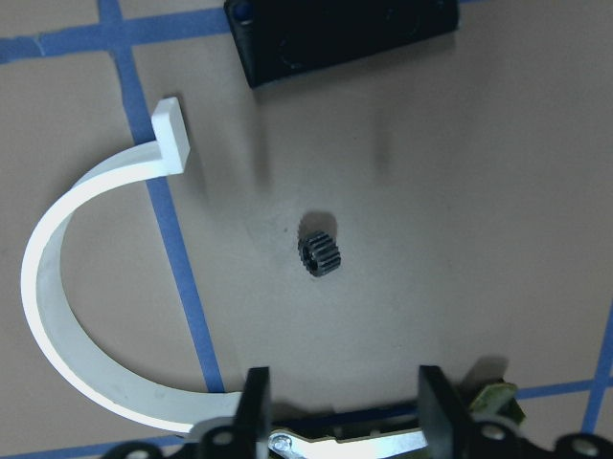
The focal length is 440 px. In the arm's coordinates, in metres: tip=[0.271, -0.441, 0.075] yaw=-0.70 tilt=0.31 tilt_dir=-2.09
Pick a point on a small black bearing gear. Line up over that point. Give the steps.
Small black bearing gear: at (320, 255)
Spot straight below the gripper: (323, 274)
Offset right in the image ≈ -0.003 m
Offset up in the image ≈ 0.019 m
Image right, in the arm's axes = (cos(yaw), sin(yaw)) = (cos(-0.70), sin(-0.70)) = (0.765, -0.644)
Image up, in the arm's axes = (-sin(yaw), cos(yaw)) = (0.644, 0.765)
Move = offset right × image right + offset up × image up = -0.003 × (0.765, -0.644) + 0.019 × (0.644, 0.765) = (0.010, 0.016) m
Target = tip + move = (0.271, -0.441) + (0.010, 0.016) = (0.281, -0.425) m
Length of the move = √(0.010² + 0.016²) = 0.019 m
Lined up already (within 0.02 m)? 0.019 < 0.02, so yes
